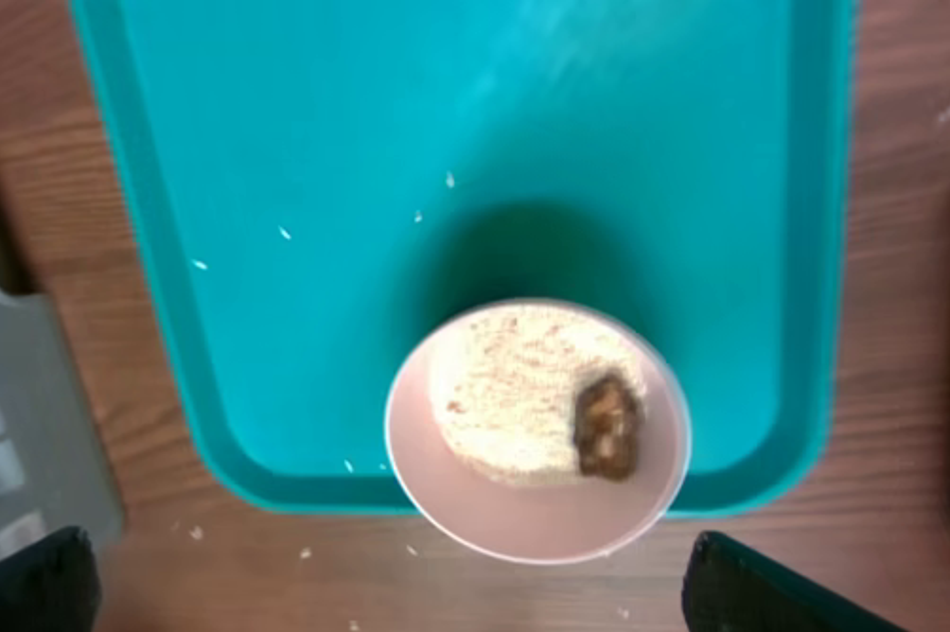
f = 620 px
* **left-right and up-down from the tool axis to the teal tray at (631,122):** 3.8 inches to the right and 1.9 inches up
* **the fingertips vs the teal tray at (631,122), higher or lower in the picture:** lower
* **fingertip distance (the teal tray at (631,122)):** 8.7 inches
